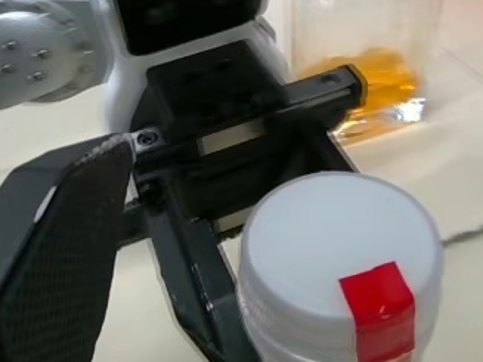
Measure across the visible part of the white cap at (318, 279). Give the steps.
True span ≈ 3.4 cm
Edges: (240, 279), (440, 279)
Apparent span = 440 − 240 = 200 px
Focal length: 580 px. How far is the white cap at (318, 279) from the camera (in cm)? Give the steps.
Distance = focal length × true span / apparent span = 580 × 3.4 / 200 = 9.9 cm
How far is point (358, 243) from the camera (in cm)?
9.9
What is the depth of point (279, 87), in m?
0.170
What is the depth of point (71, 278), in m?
0.072
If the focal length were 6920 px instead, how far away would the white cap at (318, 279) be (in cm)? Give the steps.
Distance = focal length × true span / apparent span = 6920 × 3.4 / 200 = 117.6 cm
